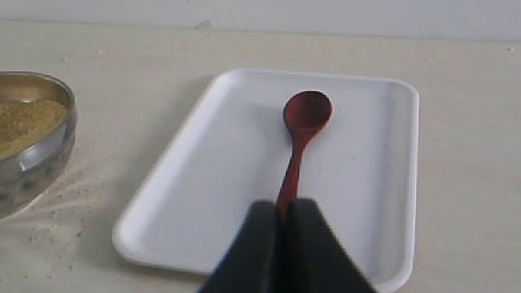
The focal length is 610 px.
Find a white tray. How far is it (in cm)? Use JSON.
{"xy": [224, 161], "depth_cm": 48.6}
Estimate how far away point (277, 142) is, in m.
0.510
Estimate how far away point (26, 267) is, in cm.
39.3
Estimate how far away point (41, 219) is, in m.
0.433
